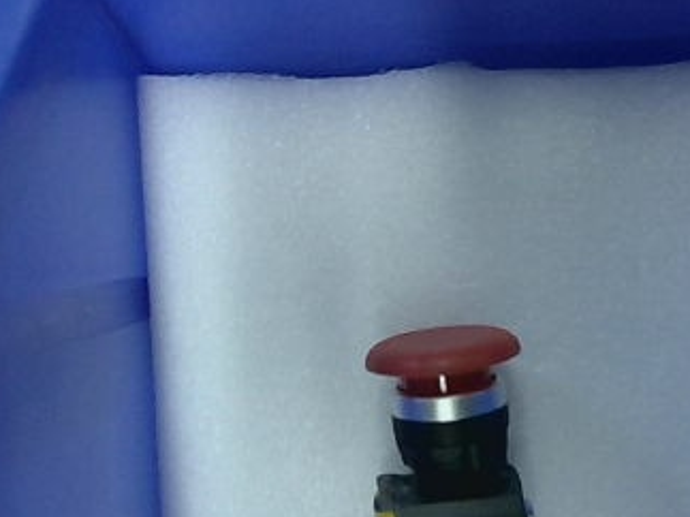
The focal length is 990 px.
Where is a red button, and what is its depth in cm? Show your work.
Location: (434, 362)
Edges: (368, 368), (517, 353)
Size in pixels = sqrt((517 - 368)**2 + (368 - 353)**2) = 150 px
Real size ~ 3.6 cm
Distance = focal length * real size / size in pixels = 990 * 3.6 / 150 = 23.8 cm
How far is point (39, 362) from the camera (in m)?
0.201
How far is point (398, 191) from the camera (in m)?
0.263
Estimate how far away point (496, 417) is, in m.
0.240
